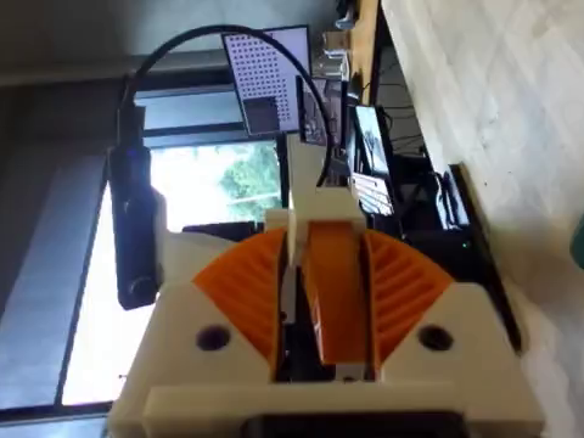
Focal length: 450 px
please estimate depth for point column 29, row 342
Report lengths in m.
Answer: Roughly 1.790 m from the viewpoint.
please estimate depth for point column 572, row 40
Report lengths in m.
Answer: Roughly 0.259 m from the viewpoint.
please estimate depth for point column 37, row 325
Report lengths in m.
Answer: Roughly 1.821 m from the viewpoint.
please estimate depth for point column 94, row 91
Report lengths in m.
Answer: Roughly 2.348 m from the viewpoint.
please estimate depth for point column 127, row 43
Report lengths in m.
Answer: Roughly 2.104 m from the viewpoint.
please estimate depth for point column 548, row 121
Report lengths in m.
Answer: Roughly 0.293 m from the viewpoint.
